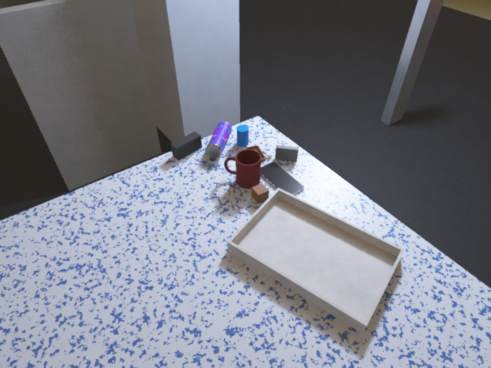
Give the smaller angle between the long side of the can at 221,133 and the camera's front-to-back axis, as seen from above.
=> About 12 degrees.
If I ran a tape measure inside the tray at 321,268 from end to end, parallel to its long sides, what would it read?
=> About 34cm.
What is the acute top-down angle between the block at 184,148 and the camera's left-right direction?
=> About 45 degrees.
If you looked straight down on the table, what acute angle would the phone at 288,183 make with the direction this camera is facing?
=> About 36 degrees.
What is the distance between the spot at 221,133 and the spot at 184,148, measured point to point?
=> About 13cm.
